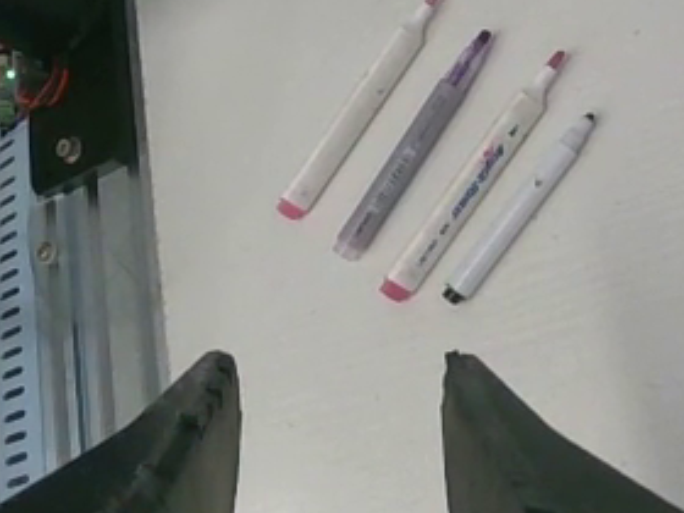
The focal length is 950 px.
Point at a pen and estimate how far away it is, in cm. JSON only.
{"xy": [436, 113], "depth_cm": 37.1}
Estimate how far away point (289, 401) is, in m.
0.392
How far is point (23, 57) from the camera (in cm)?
51.5
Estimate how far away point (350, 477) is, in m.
0.370
